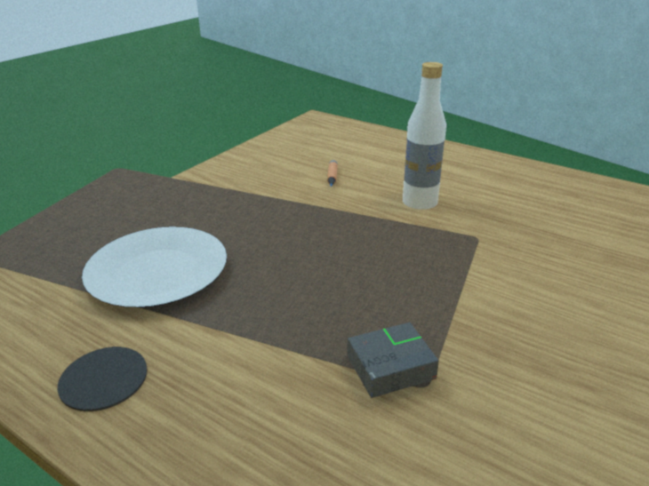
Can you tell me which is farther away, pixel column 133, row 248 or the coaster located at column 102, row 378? pixel column 133, row 248
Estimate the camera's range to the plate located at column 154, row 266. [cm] 79.4 cm
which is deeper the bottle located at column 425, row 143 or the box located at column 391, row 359 the bottle
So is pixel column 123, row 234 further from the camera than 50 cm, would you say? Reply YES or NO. YES
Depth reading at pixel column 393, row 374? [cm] 58.3 cm
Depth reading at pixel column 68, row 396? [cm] 59.4 cm
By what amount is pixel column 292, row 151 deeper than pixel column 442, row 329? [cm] 46.4 cm
